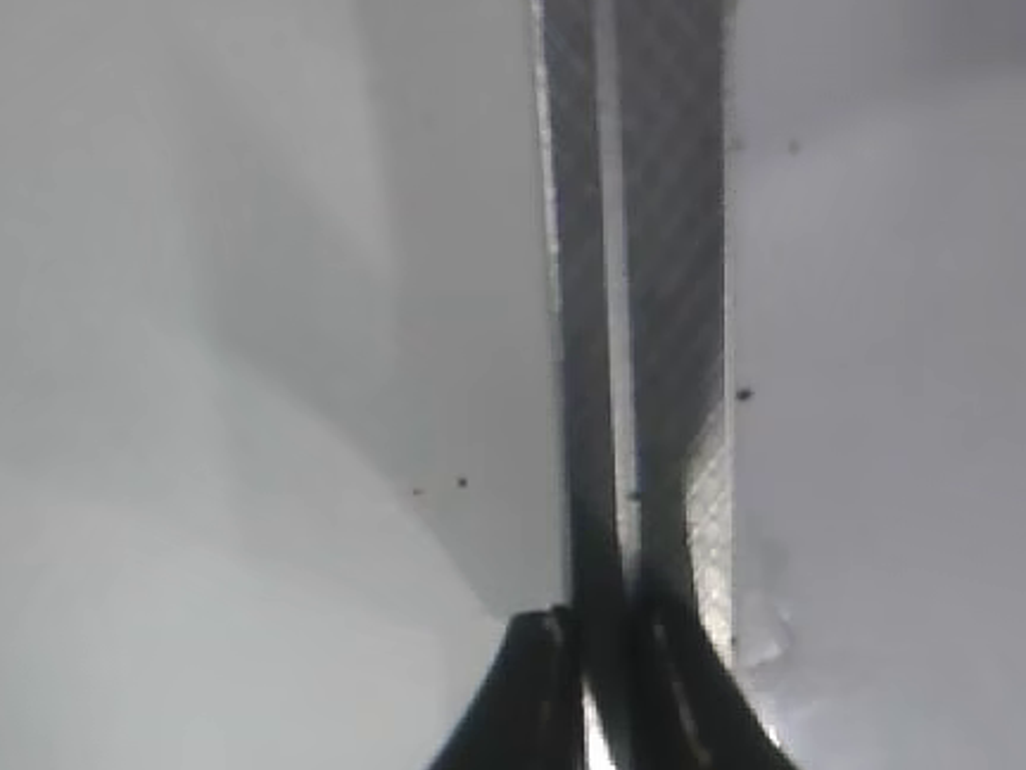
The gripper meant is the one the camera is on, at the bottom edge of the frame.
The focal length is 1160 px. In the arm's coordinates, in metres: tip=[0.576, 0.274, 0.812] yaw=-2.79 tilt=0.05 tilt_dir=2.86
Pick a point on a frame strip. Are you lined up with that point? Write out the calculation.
Frame strip: pixel (659, 222)
Going straight down, the gripper lands at: (604, 660)
Error right in the picture ≈ 0.005 m
Error up in the picture ≈ 0.051 m
Picture right, in the arm's axes = (cos(yaw), sin(yaw)) = (cos(-2.79), sin(-2.79)) = (-0.939, -0.344)
Picture up, in the arm's axes = (-sin(yaw), cos(yaw)) = (0.344, -0.939)
Move = error right × picture right + error up × picture up = 0.005 × (-0.939, -0.344) + 0.051 × (0.344, -0.939) = (0.013, -0.050) m
Goal = tip + move = (0.576, 0.274) + (0.013, -0.050) = (0.589, 0.224) m
Distance to move = √(0.013² + (-0.050)²) = 0.052 m
Lined up (within 0.02 m)? 0.052 ≥ 0.02, so no
